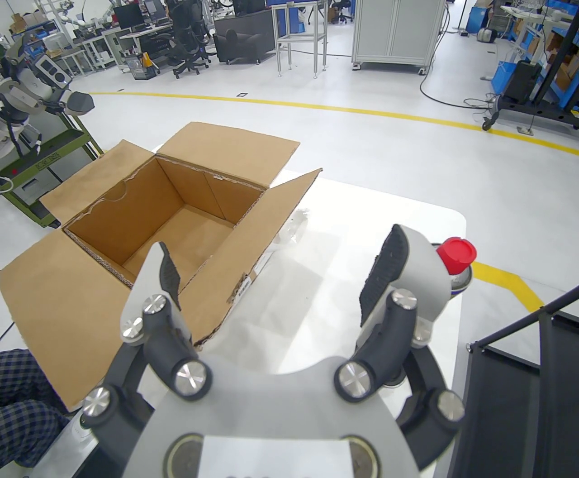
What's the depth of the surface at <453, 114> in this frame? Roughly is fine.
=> ~6 ft.
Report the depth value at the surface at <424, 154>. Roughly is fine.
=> ~5 ft.
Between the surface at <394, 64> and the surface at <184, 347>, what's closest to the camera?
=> The surface at <184, 347>.
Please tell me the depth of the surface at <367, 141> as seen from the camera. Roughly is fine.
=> ~6 ft.
